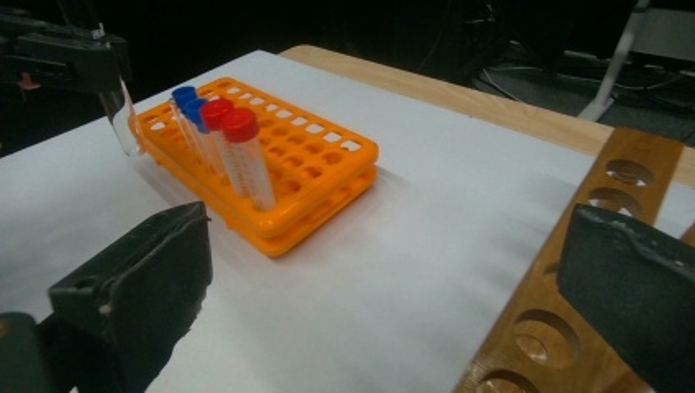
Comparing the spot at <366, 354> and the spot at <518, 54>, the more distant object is the spot at <518, 54>.
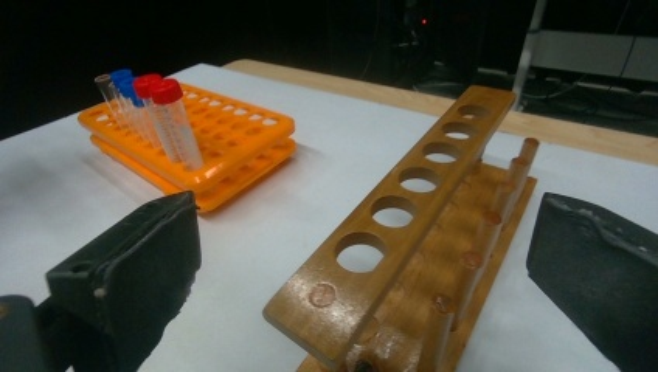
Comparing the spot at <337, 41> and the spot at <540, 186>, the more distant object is the spot at <337, 41>.
